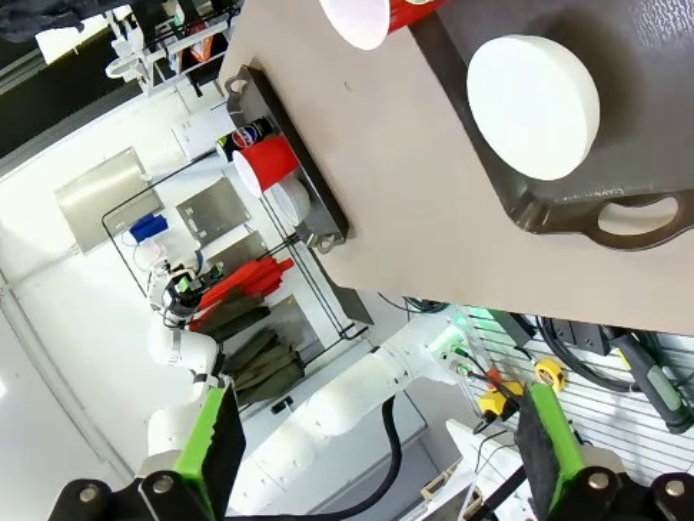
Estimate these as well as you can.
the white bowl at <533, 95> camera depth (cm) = 34.1
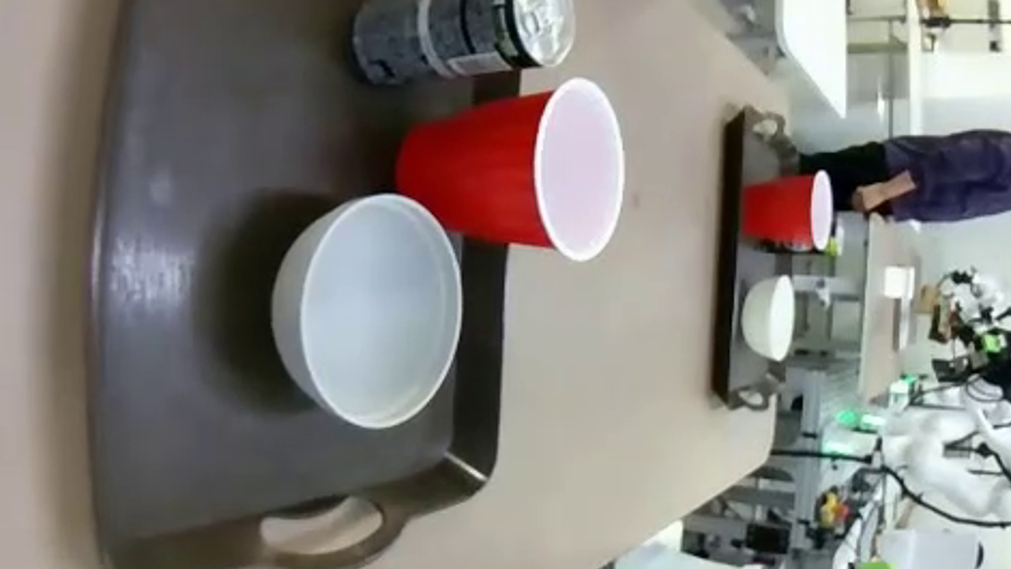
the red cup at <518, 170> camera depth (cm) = 37.5
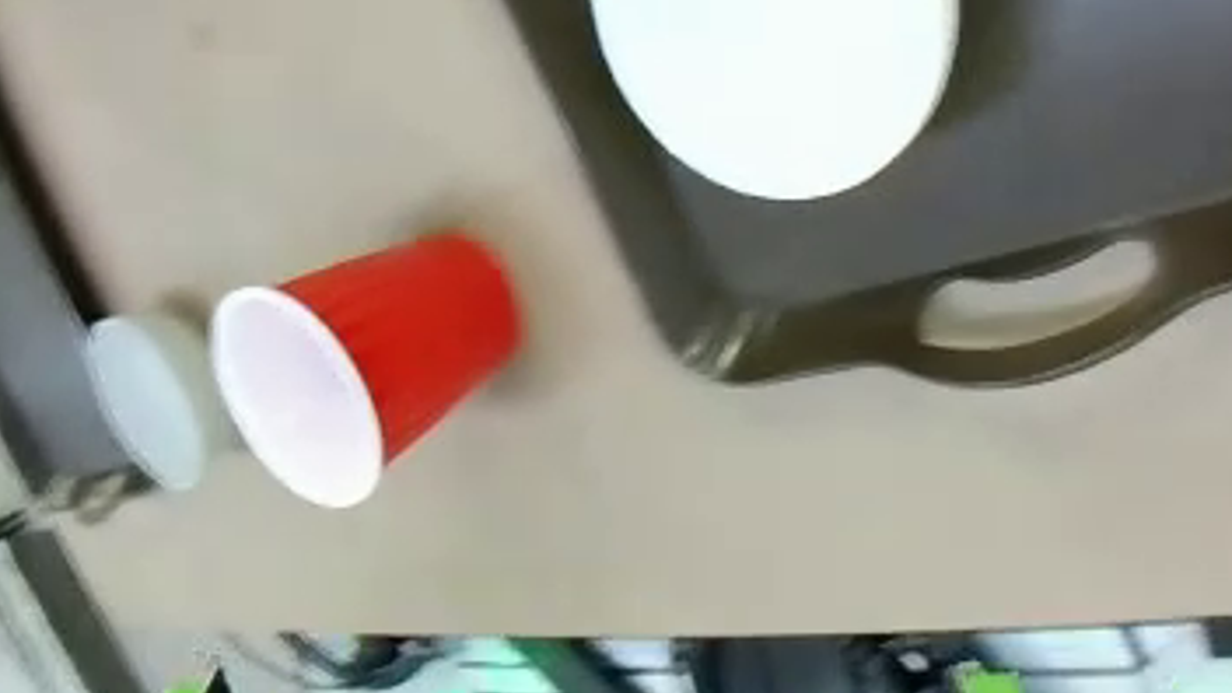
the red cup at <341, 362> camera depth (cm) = 47.4
